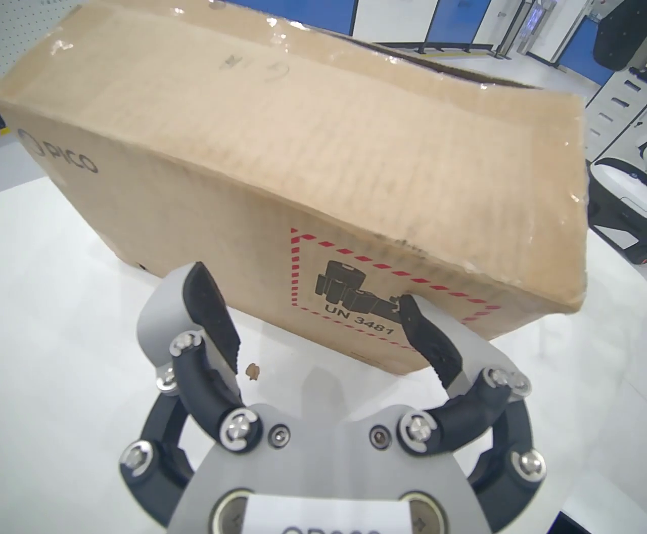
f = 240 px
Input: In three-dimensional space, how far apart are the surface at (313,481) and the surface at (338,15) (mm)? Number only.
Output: 3183
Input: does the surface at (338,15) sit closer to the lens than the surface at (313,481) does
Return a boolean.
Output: False
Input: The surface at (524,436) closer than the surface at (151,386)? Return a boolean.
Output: True
